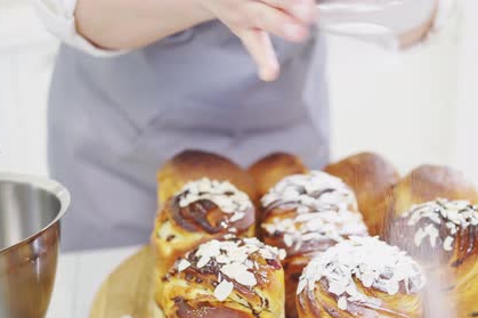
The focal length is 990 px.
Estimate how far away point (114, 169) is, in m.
1.322
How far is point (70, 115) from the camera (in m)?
1.307
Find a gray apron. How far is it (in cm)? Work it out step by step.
Location: (171, 122)
Edges: (50, 165), (322, 67)
Apparent size = sqrt((322 - 50)**2 + (165 - 67)**2) = 289 px
Real size ~ 38.0 cm
Distance from the camera = focal length * real size / apparent size = 990 * 38.0 / 289 = 130.2 cm
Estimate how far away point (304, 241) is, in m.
0.986
